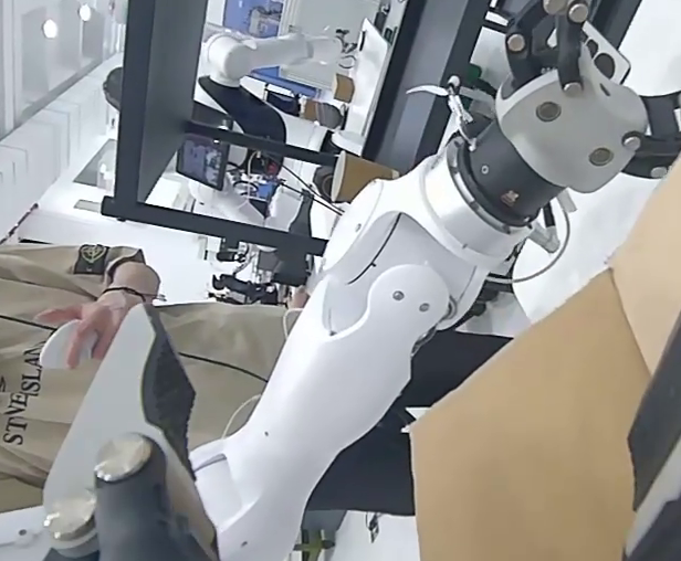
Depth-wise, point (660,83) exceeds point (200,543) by 30.2 centimetres.
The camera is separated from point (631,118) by 23.8 centimetres.
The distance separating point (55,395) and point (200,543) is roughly 81.9 centimetres.
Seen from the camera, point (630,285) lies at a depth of 16.7 centimetres.
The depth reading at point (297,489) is 40.4 centimetres.
